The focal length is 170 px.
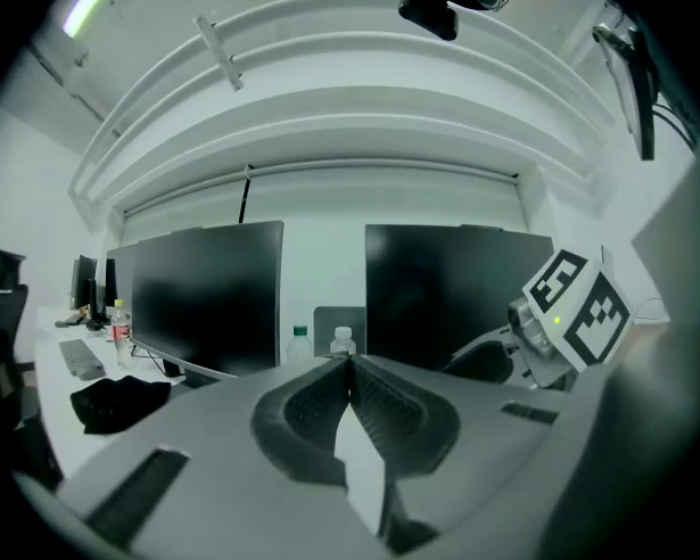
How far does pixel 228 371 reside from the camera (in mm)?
271

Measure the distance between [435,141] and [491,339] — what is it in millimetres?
950

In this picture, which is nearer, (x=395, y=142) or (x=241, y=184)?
(x=395, y=142)

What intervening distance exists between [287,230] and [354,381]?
2.760ft

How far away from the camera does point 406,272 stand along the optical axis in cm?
30.8

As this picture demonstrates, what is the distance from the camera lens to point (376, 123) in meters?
0.616

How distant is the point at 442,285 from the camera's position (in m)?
0.302

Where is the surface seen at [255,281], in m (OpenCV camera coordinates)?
(-0.169, 0.004, 0.285)

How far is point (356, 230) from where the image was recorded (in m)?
0.800

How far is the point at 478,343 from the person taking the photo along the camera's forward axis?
0.165 meters

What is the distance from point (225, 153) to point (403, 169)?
0.981m

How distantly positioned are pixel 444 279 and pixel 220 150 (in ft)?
3.813

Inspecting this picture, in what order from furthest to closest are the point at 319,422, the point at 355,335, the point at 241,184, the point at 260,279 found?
the point at 241,184 > the point at 355,335 > the point at 260,279 > the point at 319,422

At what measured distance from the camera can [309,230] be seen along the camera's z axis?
0.808 metres

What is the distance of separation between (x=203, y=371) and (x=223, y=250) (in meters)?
0.260

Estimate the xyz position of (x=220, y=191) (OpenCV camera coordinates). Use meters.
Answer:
(-0.821, -0.554, 0.854)

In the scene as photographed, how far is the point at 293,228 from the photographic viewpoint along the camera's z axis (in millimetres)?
811

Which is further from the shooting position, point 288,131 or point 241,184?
point 241,184

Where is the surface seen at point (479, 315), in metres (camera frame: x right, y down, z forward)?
(0.257, 0.073, 0.292)

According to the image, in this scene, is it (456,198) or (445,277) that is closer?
(445,277)

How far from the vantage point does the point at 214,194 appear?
0.857 meters

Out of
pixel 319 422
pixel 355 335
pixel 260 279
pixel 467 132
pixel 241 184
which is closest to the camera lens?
pixel 319 422

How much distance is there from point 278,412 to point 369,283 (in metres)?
0.274
